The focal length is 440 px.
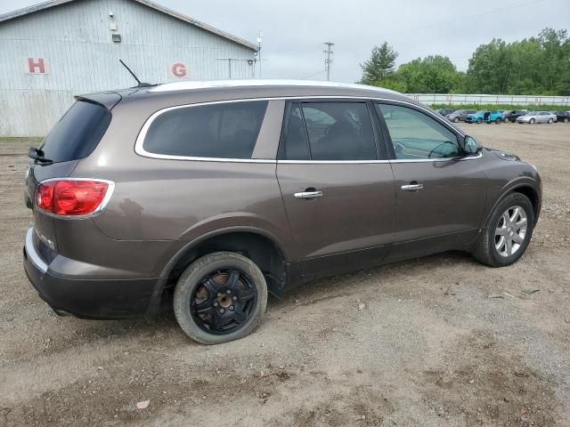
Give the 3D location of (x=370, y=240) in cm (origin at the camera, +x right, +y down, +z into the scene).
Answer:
(71, 22, 365)

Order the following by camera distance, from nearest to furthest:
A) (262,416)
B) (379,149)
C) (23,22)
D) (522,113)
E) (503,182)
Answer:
(262,416)
(379,149)
(503,182)
(23,22)
(522,113)

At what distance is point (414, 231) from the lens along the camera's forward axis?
3.89 metres

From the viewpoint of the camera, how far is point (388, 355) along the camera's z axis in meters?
3.05

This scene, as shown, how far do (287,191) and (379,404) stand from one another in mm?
1487

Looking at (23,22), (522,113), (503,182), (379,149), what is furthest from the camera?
(522,113)

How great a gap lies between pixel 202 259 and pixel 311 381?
1057 millimetres

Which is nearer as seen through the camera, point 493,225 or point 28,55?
point 493,225

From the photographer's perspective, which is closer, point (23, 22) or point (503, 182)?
point (503, 182)

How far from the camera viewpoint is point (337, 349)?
313 cm

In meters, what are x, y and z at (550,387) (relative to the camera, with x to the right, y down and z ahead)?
(1.65, 1.08, 2.74)

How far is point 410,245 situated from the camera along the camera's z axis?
3.92m

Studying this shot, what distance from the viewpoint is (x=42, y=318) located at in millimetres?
3498

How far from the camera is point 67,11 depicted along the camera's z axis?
728 inches

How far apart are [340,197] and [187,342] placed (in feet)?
5.11

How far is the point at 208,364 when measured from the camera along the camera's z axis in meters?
2.94

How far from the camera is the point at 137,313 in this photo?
2910 millimetres

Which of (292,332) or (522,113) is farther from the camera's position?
(522,113)

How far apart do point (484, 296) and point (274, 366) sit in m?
2.15

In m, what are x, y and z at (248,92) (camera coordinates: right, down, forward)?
(-0.26, -0.86, 3.15)

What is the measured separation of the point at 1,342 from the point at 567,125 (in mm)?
51260

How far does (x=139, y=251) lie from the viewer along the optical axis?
272cm

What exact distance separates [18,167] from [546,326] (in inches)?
455
